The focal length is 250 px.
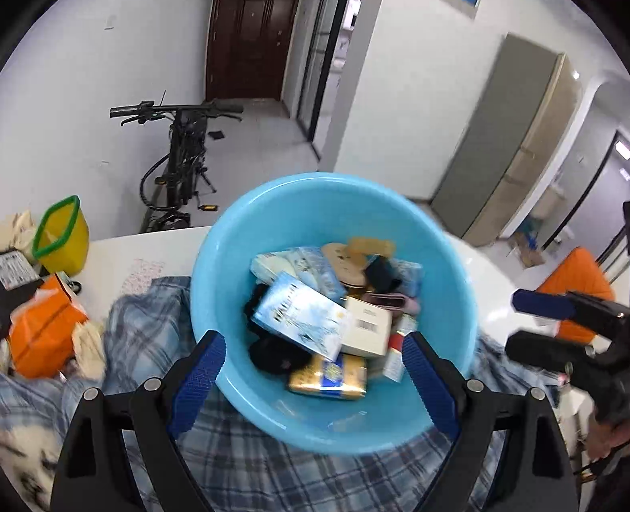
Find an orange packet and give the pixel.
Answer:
[41, 332]

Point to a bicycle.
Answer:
(181, 155)

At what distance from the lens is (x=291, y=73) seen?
279.9 centimetres

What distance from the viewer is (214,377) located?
0.303 ft

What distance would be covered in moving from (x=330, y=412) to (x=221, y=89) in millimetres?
4196

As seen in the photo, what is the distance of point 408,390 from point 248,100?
4.214 meters

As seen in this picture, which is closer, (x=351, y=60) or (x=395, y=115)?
(x=351, y=60)

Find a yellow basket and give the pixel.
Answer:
(61, 236)

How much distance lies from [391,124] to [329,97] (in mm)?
1222

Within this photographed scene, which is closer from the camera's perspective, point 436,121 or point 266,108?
point 436,121

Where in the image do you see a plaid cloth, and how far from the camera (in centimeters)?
(161,316), 20.3 centimeters

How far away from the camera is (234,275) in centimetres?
24.4

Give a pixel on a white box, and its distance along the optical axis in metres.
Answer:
(366, 326), 0.269 metres

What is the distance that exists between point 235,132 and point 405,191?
6.204ft

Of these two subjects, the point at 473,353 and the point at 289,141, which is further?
the point at 289,141

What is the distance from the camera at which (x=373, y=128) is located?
139.3 centimetres

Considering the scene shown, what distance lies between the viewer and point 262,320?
213 mm

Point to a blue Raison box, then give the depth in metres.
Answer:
[300, 316], 0.229 metres

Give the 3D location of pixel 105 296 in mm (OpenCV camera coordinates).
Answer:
(-335, 61, 284)

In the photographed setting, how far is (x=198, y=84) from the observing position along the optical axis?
7.943 ft

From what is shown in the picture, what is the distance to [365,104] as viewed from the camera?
1.250 meters

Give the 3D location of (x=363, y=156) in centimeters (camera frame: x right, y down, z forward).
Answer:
(32.5, -68.0, 156.1)

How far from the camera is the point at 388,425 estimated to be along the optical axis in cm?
17.3
